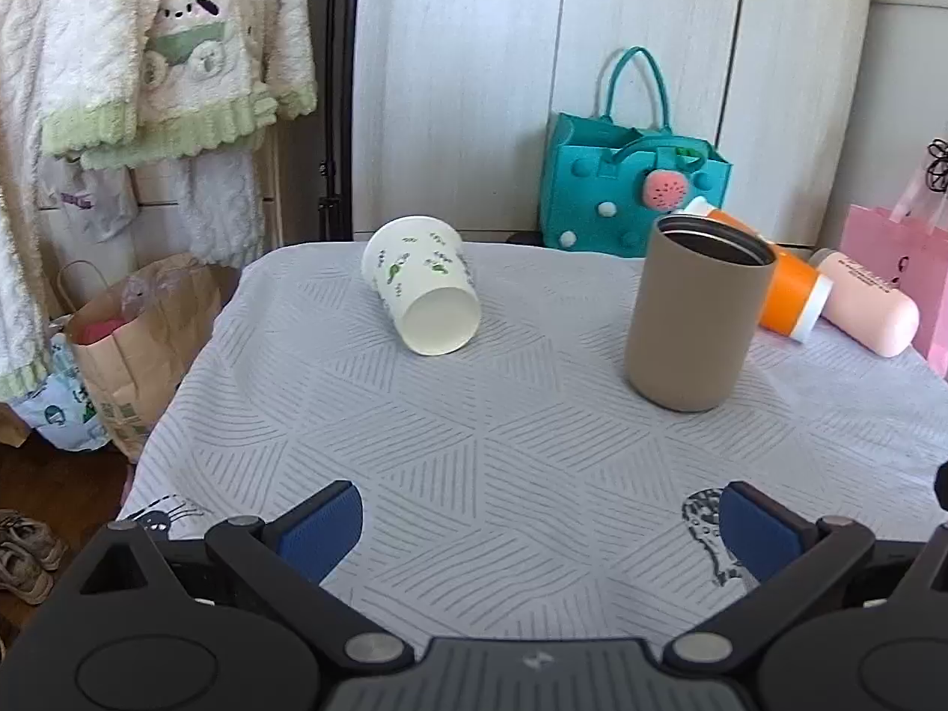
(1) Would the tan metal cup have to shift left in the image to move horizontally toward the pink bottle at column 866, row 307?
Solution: No.
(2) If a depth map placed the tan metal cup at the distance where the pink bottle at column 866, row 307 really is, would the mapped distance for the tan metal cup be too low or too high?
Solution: Too high.
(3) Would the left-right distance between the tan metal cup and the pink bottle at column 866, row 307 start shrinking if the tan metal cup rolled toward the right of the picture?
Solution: Yes.
